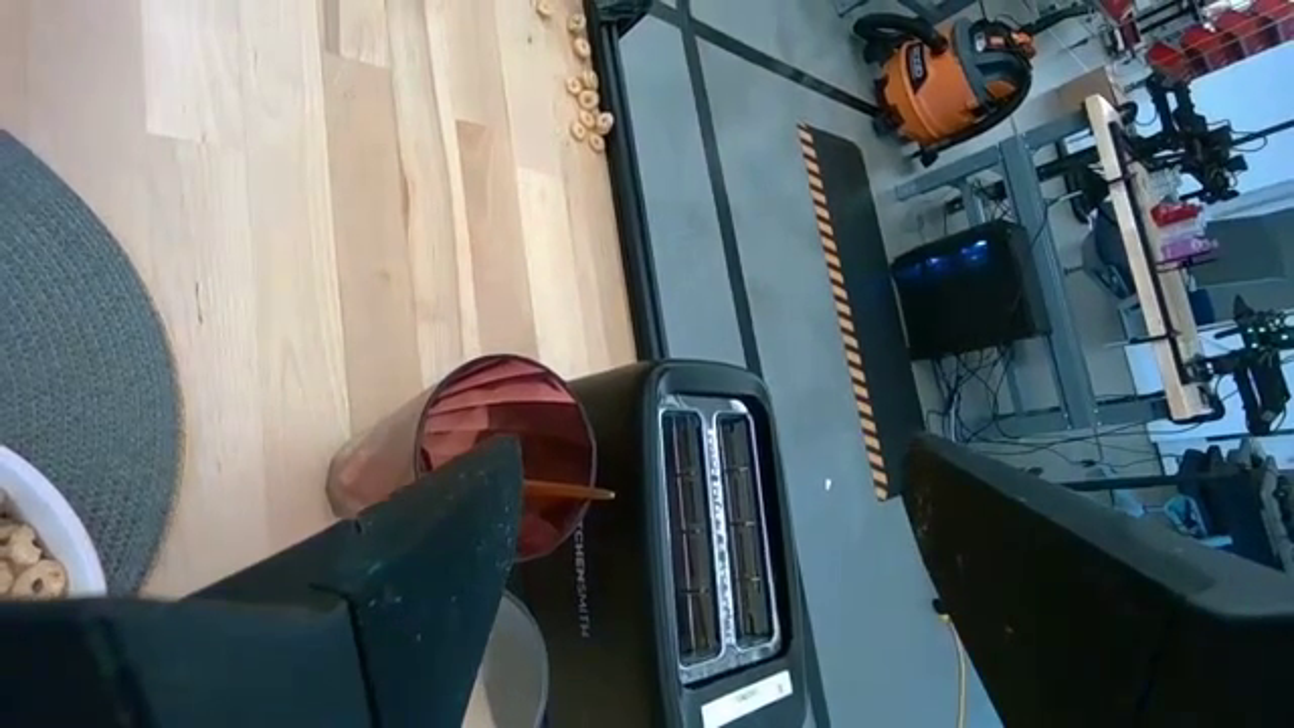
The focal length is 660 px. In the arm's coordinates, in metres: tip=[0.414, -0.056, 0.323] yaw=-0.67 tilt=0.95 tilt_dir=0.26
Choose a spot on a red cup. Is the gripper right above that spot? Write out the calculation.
Red cup: pixel (514, 391)
Going straight down, the gripper lands at: (269, 555)
Offset right in the image: about 0.066 m
Offset up in the image: about 0.073 m
Image right, in the arm's axes = (cos(yaw), sin(yaw)) = (cos(-0.67), sin(-0.67)) = (0.784, -0.621)
Image up, in the arm's axes = (-sin(yaw), cos(yaw)) = (0.621, 0.784)
Move = offset right * image right + offset up * image up = 0.066 * (0.784, -0.621) + 0.073 * (0.621, 0.784) = (0.097, 0.016) m
Goal = tip + move = (0.414, -0.056) + (0.097, 0.016) = (0.511, -0.040) m
Distance to move = sqrt(0.097^2 + 0.016^2) = 0.098 m
Lined up (within 0.02 m)? 0.098 >= 0.02, so no
